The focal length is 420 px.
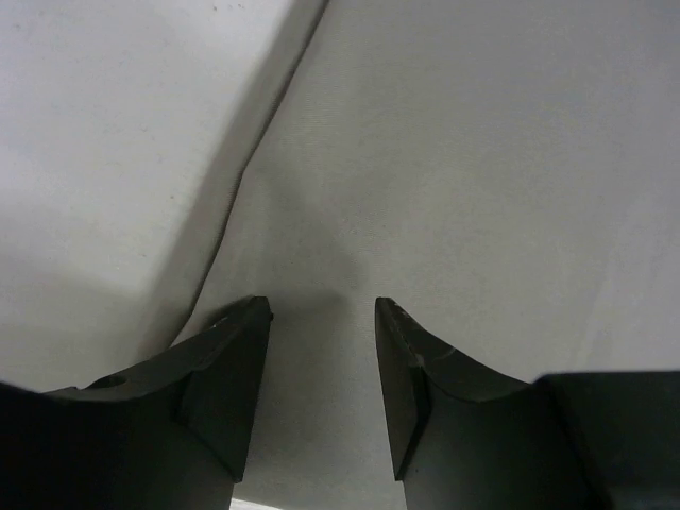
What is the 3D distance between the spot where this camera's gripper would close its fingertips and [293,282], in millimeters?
18

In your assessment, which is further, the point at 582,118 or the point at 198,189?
the point at 582,118

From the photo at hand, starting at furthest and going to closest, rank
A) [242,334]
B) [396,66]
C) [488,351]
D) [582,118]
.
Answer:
[582,118] > [488,351] > [396,66] > [242,334]

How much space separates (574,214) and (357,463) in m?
0.169

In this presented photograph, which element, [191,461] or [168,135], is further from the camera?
[168,135]

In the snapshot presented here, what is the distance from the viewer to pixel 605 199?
0.758 feet

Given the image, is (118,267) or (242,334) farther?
(118,267)

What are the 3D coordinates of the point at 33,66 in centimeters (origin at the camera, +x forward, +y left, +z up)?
(12.4, 9.3, 5.9)

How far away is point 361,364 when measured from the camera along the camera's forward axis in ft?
0.562

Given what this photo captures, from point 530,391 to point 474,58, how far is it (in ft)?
0.624

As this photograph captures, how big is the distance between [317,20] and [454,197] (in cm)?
9.3

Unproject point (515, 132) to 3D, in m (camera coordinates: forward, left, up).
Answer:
(0.203, -0.085, 0.063)

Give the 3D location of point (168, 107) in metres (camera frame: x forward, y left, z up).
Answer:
(0.140, 0.059, 0.052)

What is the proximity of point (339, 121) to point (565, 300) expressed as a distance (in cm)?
15.3

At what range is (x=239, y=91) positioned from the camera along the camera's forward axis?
0.149m

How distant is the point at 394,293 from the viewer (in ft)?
0.580

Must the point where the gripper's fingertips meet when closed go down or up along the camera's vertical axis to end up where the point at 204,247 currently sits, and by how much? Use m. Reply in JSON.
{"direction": "up", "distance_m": 0.021}

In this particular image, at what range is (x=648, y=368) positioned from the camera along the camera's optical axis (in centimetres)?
25.0

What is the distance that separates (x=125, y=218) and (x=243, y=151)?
0.151ft

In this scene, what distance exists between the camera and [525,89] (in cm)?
20.5

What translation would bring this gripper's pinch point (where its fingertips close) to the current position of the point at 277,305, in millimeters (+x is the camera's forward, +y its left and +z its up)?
(6, 19, 0)

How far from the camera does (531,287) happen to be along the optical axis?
0.690 ft

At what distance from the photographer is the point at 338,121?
16.4 cm

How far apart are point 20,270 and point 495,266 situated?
18.7 centimetres

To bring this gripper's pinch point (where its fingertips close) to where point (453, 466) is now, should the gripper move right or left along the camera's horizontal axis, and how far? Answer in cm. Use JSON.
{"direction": "right", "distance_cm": 2.3}

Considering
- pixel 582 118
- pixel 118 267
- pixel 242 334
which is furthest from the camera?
pixel 582 118

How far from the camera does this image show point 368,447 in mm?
173
